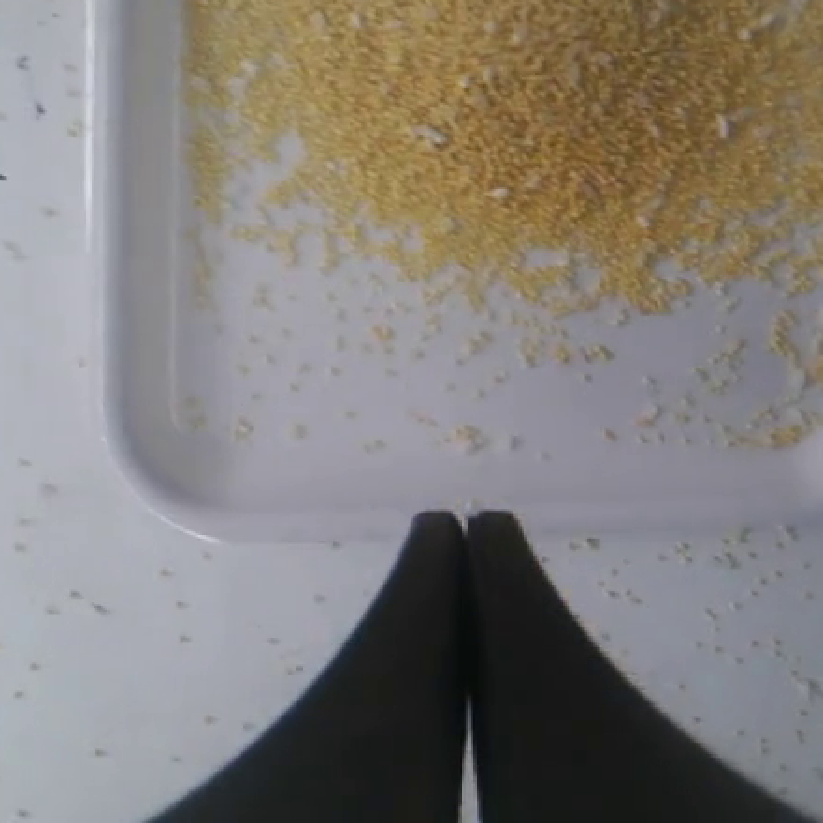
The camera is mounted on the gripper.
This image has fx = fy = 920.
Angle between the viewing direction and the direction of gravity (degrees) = 15 degrees
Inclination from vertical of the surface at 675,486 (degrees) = 68 degrees
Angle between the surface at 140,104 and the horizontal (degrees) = 17 degrees
